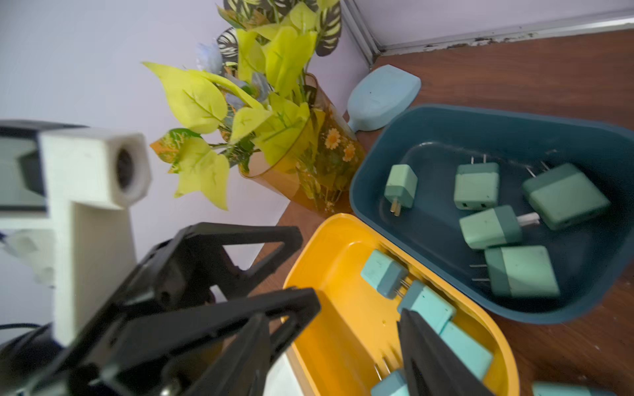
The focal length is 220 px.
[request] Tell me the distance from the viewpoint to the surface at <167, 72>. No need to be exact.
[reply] Around 19 cm.
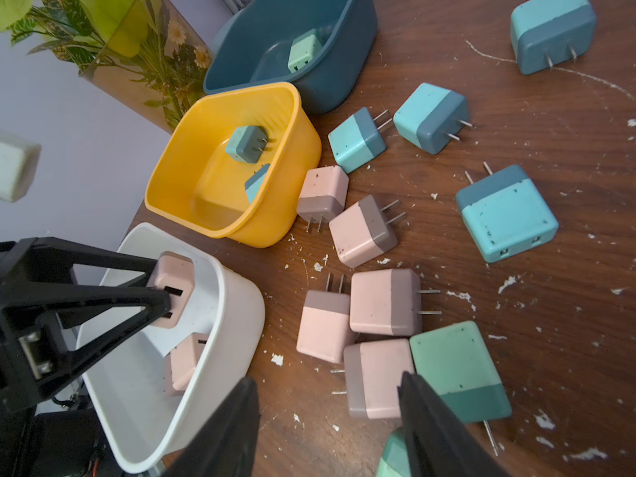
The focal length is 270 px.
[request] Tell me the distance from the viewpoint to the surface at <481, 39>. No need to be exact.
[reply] Around 27 cm.
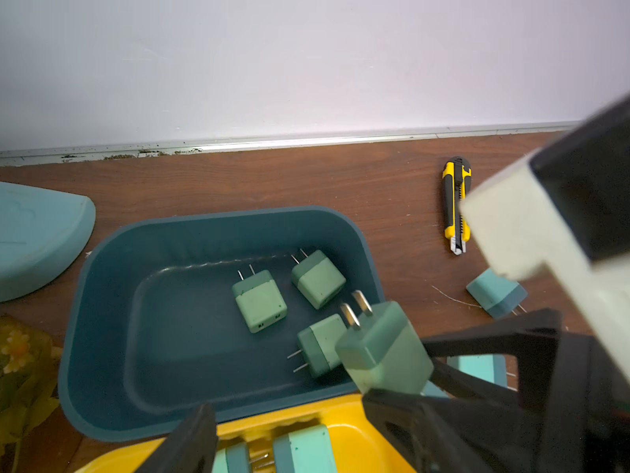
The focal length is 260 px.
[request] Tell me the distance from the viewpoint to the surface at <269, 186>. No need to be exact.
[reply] Around 38 cm.
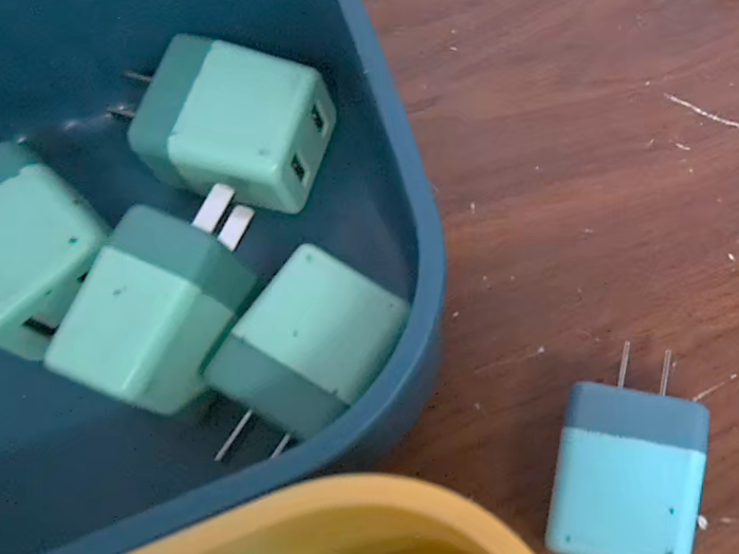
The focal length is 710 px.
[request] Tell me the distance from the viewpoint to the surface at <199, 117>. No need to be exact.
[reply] Around 25 cm.
